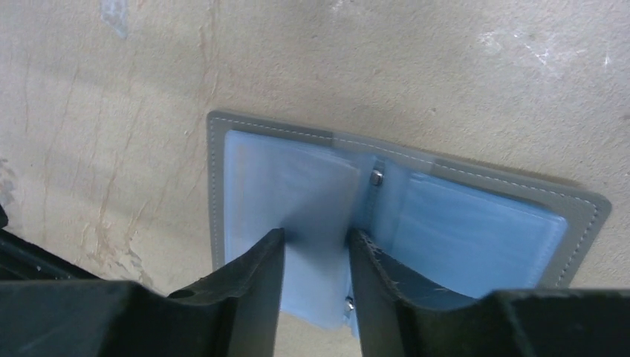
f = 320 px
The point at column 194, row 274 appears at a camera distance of 7.8 inches.
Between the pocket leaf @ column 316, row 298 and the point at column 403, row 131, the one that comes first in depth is the point at column 403, row 131.
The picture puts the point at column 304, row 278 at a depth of 6.4 inches.
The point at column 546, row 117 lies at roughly 4.4 inches from the camera.
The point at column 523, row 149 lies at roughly 4.7 inches from the camera.
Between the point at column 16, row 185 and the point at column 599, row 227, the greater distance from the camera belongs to the point at column 16, row 185.
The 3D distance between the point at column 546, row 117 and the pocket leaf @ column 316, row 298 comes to 5.1 inches.
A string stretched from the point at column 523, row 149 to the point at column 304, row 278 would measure 4.4 inches.
